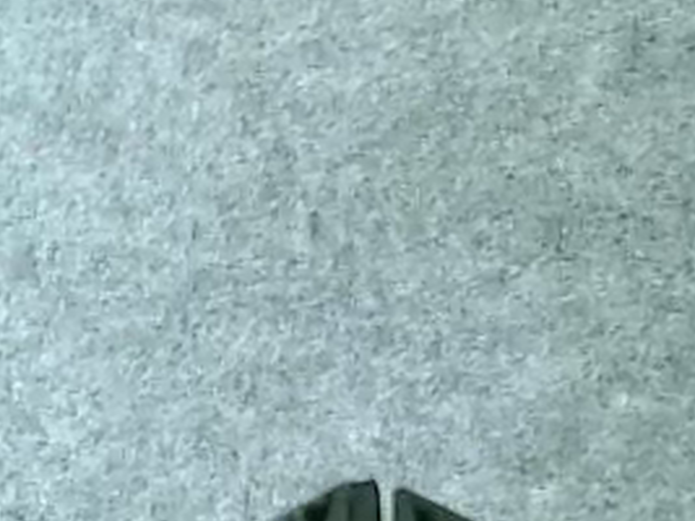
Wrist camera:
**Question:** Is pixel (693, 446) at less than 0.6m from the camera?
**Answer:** Yes.

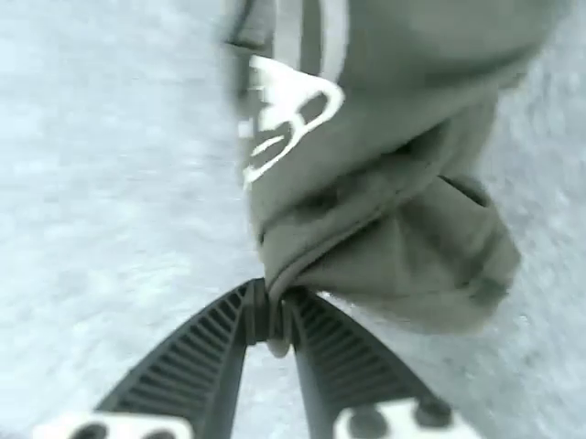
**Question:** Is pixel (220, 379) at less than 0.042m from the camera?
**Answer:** No.

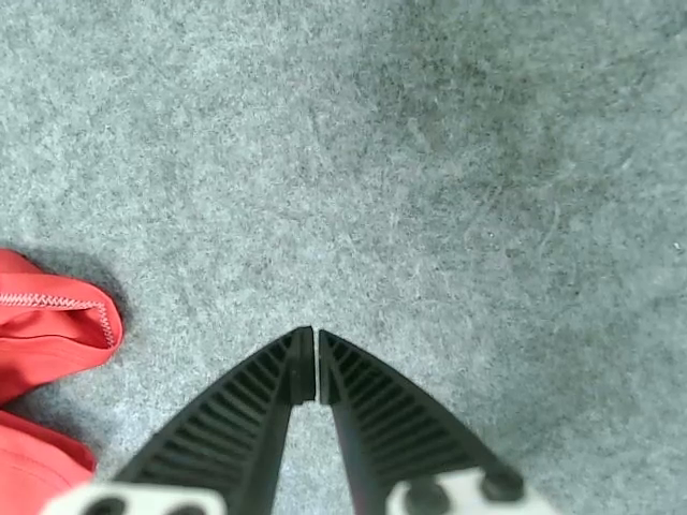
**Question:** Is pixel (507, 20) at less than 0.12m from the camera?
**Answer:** No.

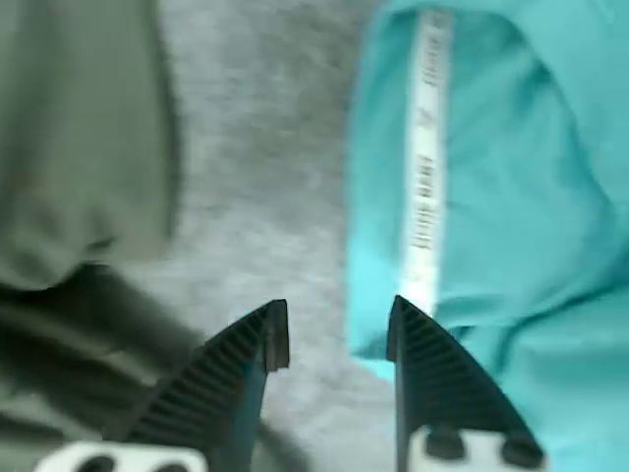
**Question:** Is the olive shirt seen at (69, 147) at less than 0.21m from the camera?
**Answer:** Yes.

